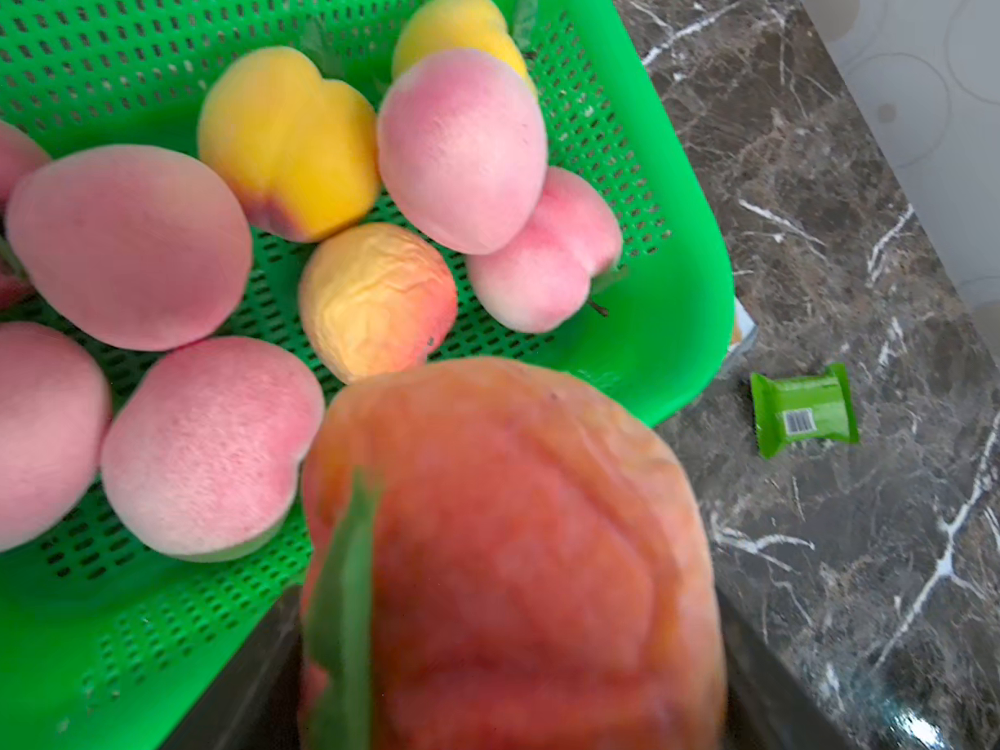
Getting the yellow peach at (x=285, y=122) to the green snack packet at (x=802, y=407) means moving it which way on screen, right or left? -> right
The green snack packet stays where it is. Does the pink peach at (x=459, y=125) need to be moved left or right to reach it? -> right
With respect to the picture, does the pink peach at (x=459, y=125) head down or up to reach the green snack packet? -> down
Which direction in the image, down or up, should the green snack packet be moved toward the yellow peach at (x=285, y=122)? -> up
